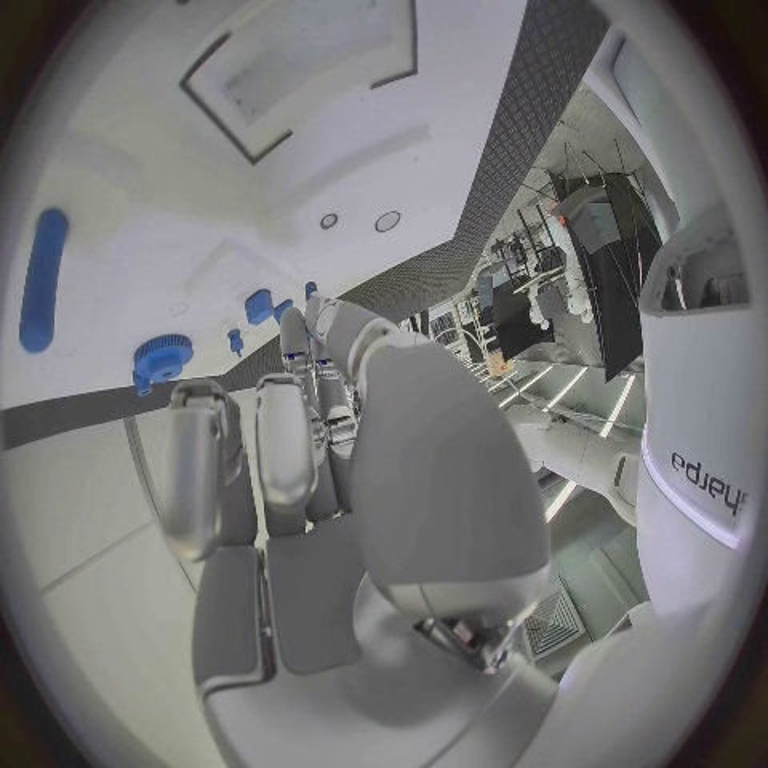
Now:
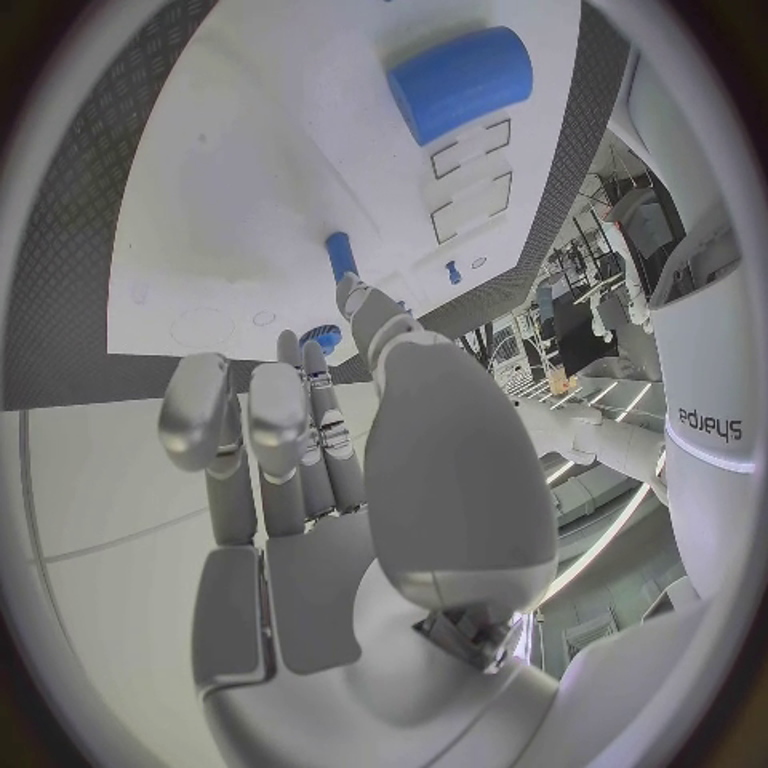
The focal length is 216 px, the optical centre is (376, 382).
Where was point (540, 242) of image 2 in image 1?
[478, 230]
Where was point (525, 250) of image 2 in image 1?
[460, 237]
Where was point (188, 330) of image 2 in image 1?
[51, 371]
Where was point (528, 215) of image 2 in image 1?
[463, 192]
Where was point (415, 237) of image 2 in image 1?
[287, 222]
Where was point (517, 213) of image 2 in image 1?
[446, 188]
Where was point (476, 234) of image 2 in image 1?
[384, 214]
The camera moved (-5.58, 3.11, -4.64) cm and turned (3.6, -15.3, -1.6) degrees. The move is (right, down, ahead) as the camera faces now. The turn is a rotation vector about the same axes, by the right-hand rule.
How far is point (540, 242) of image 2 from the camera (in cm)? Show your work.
In image 1: (478, 230)
Lens distortion: too large to triangulate
Depth by eye: about 24.9 cm
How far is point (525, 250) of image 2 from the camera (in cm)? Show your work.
In image 1: (460, 237)
Lens distortion: too large to triangulate
Depth by eye: about 26.1 cm
